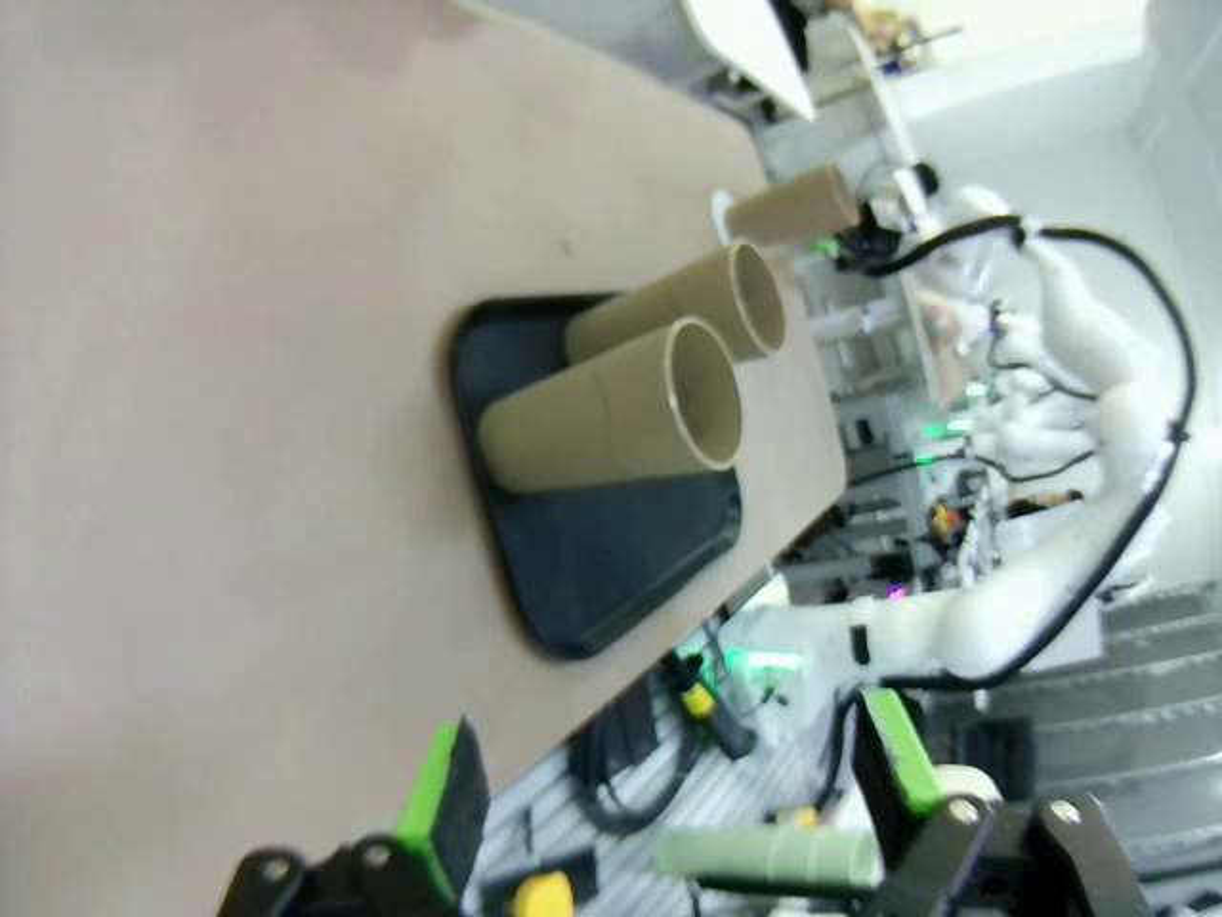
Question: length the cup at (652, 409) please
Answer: close to 166 millimetres

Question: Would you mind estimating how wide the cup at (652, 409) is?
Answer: 70 millimetres or so.

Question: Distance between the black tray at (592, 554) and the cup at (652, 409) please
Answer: approx 196 millimetres

